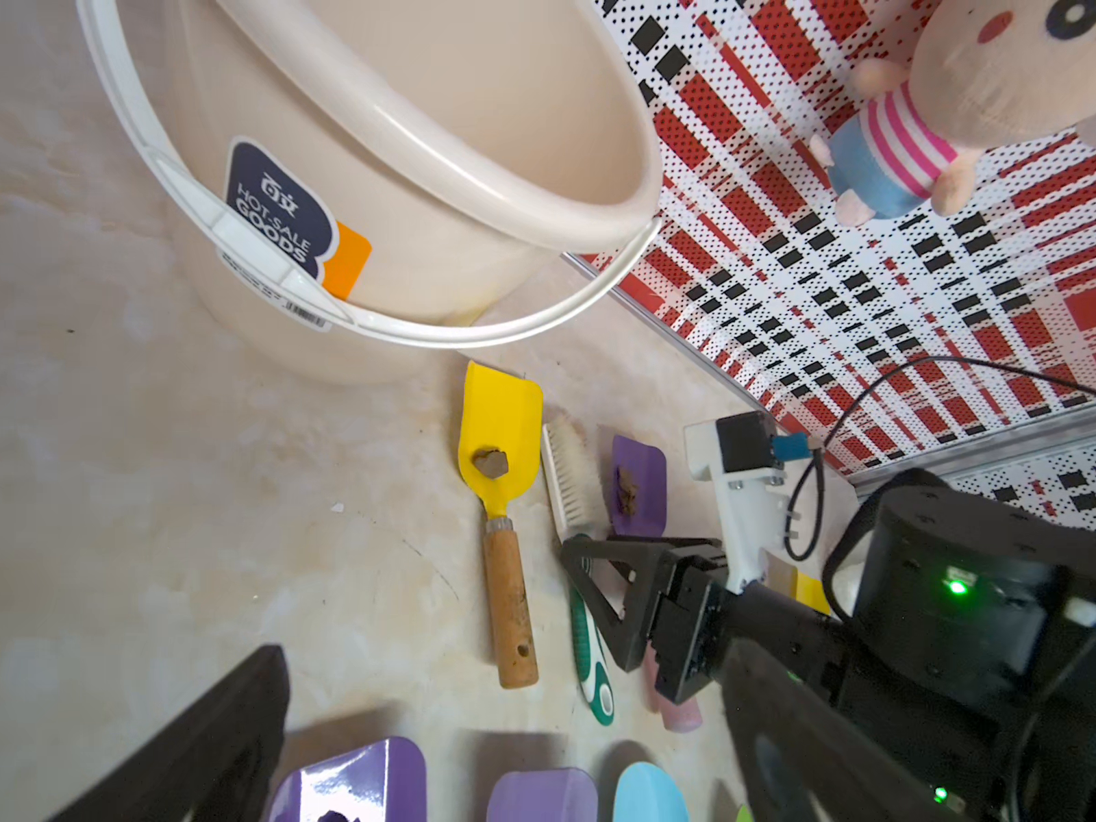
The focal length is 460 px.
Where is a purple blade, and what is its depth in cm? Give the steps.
Pixel: (352, 775)
Opposite edges: (285, 779), (426, 779)
Size in the image = 426 − 285 = 141 px
Physical size ≈ 6.0 cm
Distance = focal length × physical size ÷ size in the image = 460 × 6.0 ÷ 141 = 19.6 cm
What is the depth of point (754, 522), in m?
0.259
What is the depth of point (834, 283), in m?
0.550
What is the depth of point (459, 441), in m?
0.323
